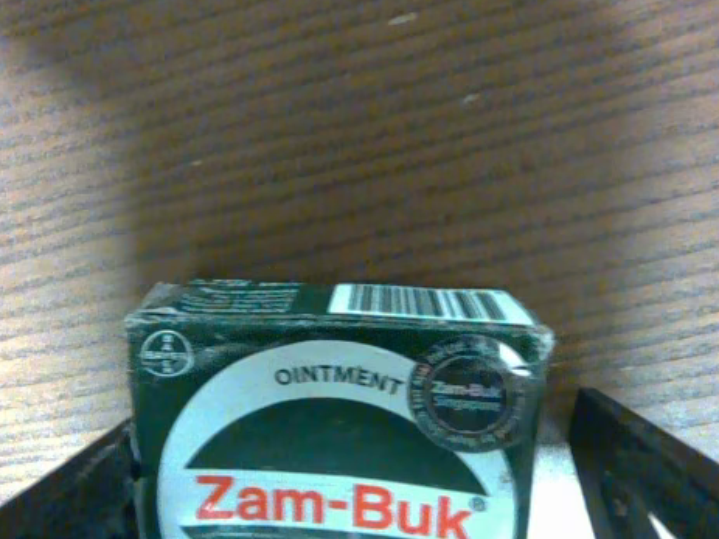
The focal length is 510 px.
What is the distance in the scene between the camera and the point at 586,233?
9.1cm

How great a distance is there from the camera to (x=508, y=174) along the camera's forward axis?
0.295 ft

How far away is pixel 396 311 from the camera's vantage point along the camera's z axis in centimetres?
8.0

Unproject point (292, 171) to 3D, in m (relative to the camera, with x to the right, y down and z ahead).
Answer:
(-0.012, -0.018, 0.093)

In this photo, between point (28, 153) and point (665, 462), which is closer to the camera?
point (665, 462)

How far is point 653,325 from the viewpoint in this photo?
0.09 metres

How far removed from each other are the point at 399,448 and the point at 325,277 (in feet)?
0.11

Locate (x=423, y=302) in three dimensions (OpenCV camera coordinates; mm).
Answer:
(11, 5, 85)

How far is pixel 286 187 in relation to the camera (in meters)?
0.09

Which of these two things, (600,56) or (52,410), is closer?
(600,56)

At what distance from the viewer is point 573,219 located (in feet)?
0.30

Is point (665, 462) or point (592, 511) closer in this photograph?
point (665, 462)

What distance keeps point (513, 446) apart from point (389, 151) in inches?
2.12

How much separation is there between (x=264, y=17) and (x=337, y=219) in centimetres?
3.8

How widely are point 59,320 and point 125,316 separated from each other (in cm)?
1.4

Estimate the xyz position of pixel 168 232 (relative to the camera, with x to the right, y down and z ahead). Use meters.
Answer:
(-0.037, -0.007, 0.097)

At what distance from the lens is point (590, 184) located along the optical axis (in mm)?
89

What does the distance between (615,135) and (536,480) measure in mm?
68

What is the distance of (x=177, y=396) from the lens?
0.259 feet

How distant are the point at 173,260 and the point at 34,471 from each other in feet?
0.19

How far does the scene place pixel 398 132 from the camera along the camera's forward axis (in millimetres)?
90
